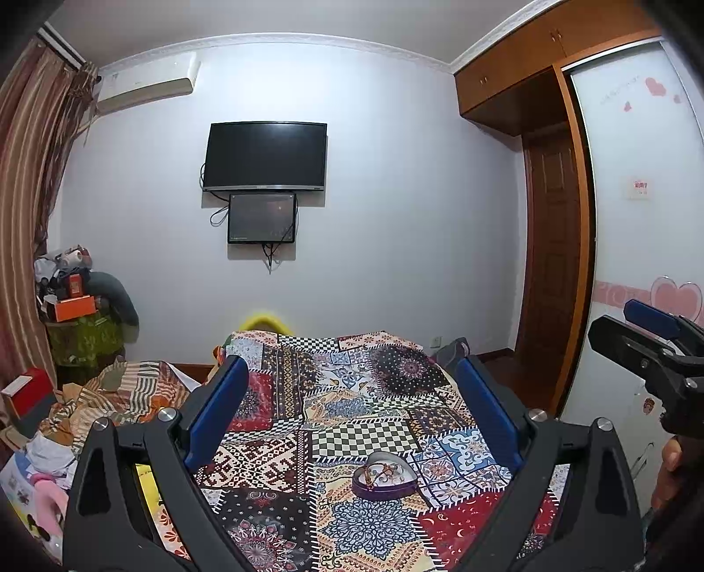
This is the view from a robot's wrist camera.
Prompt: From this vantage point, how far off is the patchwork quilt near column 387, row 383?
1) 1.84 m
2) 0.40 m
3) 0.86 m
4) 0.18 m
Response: 3) 0.86 m

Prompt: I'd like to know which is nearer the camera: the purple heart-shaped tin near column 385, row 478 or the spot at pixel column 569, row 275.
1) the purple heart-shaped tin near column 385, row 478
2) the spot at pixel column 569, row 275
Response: 1) the purple heart-shaped tin near column 385, row 478

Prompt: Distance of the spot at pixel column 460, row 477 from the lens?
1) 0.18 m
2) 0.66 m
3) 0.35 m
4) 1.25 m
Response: 3) 0.35 m

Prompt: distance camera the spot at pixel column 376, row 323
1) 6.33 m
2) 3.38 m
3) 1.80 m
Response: 3) 1.80 m

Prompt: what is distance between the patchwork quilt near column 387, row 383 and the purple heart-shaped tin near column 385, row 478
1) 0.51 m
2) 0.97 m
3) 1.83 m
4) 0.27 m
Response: 1) 0.51 m

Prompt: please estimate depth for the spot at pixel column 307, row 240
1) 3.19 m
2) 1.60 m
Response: 2) 1.60 m

